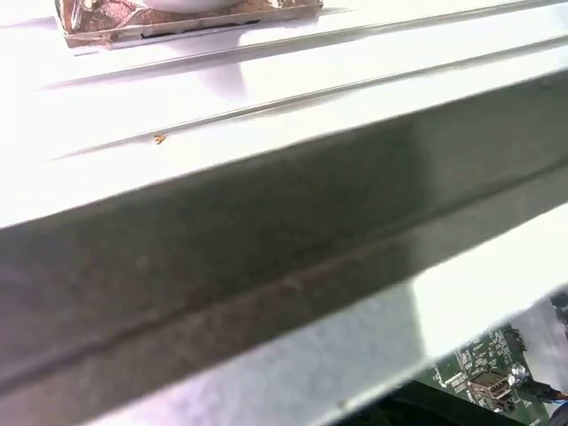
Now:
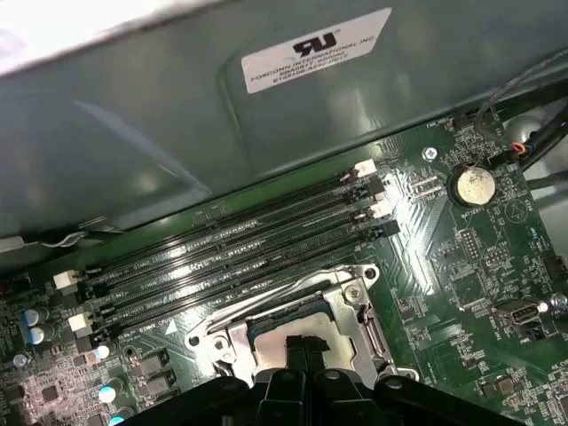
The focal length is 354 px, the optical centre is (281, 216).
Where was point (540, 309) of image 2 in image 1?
[510, 382]
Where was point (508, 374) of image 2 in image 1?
out of view
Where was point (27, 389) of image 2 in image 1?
out of view
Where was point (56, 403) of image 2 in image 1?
out of view
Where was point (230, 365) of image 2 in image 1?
out of view
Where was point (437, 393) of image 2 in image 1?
on the gripper
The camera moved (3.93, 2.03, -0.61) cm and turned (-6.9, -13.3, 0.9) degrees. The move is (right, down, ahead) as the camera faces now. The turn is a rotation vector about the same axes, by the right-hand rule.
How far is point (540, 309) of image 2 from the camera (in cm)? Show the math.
Same point in image 1: (510, 382)
Lens distortion: small
With the camera's turn undone = (510, 382) rotated by (6.9, 13.3, -0.9) degrees = (635, 355)
Shift in x = 635 - 540 = 95 px
Pixels from centre = 635 - 281 = 354 px
Depth = (focal length * move right - pixels from centre * move ahead) / shift = (354 * 3.93 - 354 * (-0.61)) / 95 = (1391.22 - (-215.94)) / 95 = 1607.16 / 95 = 16.9 cm
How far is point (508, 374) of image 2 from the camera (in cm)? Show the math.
Same point in image 1: out of view, so can't triangulate
Depth: about 17.7 cm
